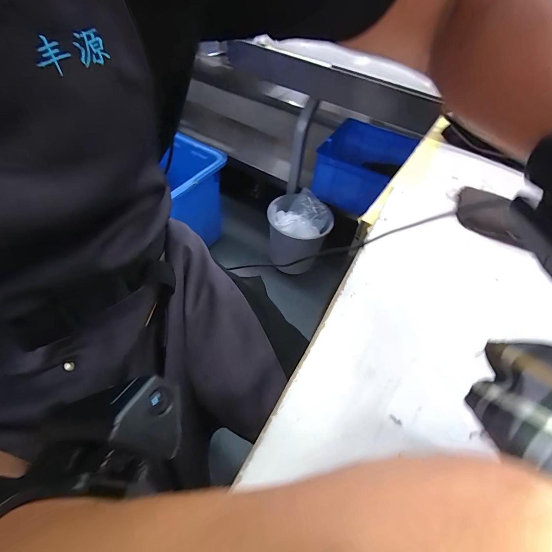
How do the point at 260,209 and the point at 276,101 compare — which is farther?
the point at 276,101

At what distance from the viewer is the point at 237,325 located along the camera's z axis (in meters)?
0.370

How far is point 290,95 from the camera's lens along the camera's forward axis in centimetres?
177.0

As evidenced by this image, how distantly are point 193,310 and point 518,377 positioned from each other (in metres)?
0.330

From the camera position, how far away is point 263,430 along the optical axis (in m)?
0.246

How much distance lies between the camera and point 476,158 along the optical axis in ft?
1.962

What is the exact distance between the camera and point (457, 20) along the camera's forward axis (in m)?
0.213

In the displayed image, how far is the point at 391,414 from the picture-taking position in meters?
0.258

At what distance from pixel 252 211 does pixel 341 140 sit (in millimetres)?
576

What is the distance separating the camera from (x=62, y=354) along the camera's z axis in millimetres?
298

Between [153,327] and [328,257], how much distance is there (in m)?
0.926

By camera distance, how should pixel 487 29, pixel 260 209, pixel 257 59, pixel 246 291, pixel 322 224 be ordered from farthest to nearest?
pixel 260 209, pixel 322 224, pixel 257 59, pixel 246 291, pixel 487 29

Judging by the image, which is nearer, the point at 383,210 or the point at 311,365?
the point at 311,365

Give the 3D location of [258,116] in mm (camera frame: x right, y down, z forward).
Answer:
(-106, -974, 1763)

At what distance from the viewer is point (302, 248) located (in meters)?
1.262

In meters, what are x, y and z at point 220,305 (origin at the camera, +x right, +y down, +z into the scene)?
(-0.073, 0.039, 0.383)

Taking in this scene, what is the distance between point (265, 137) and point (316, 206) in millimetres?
869

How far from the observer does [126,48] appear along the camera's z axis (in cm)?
18.4

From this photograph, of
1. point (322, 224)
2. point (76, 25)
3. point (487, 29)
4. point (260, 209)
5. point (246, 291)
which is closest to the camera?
point (76, 25)

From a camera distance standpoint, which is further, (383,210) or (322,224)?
(322,224)

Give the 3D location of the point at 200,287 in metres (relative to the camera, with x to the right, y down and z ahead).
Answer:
(-0.102, 0.016, 0.393)

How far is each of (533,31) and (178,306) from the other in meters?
0.397

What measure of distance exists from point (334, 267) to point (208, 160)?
2.142 ft
